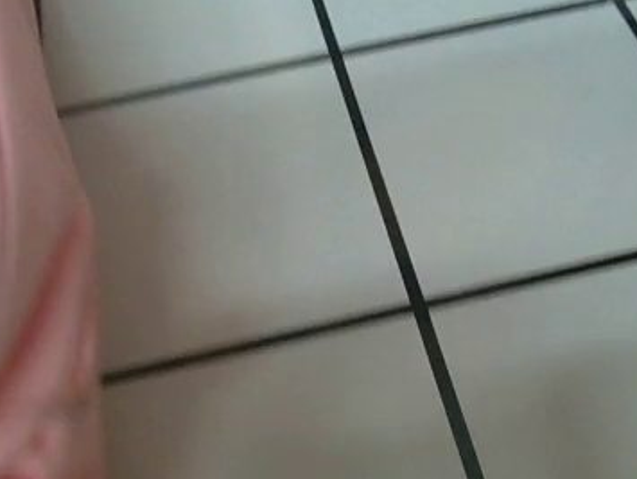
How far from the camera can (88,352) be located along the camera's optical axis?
0.152 meters

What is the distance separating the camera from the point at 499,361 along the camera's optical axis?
177mm

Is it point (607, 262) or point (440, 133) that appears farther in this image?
point (440, 133)

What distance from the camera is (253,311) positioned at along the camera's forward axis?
19.2cm

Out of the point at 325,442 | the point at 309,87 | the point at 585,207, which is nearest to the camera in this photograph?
the point at 325,442

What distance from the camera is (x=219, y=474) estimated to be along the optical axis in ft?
0.547

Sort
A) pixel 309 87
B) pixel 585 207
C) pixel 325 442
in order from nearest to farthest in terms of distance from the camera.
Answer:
pixel 325 442, pixel 585 207, pixel 309 87

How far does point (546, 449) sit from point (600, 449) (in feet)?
0.042

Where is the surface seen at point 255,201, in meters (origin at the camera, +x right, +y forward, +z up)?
(-0.018, 0.213, 0.011)

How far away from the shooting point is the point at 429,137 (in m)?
0.223

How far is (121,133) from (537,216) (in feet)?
0.434

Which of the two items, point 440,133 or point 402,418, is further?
point 440,133

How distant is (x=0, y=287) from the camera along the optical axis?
13.4 cm

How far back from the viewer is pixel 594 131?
0.219 metres

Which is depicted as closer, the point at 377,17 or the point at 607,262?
the point at 607,262

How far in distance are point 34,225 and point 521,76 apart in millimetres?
160

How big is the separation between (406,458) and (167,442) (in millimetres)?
59

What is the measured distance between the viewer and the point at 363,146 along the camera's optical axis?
8.77 inches

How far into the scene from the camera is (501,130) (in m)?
0.222

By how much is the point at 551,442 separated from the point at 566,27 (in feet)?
0.486

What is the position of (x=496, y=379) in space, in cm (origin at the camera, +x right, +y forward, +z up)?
(4.5, 17.5, -3.5)

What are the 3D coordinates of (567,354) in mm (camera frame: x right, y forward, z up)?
(64, 177, -29)

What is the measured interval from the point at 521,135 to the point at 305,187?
68 mm
